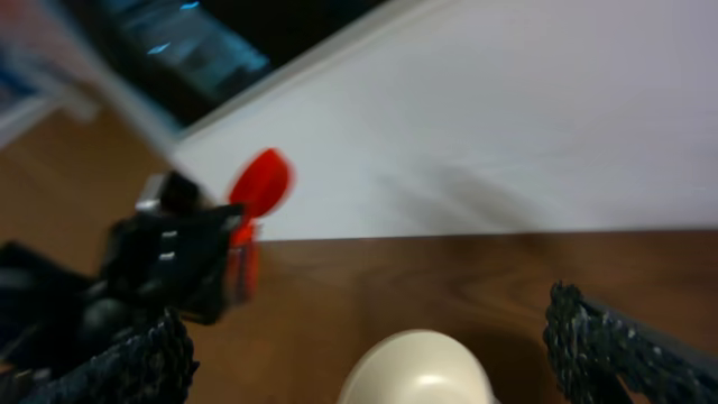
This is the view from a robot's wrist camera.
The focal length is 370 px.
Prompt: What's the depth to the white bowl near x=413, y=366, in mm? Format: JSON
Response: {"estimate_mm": 423}

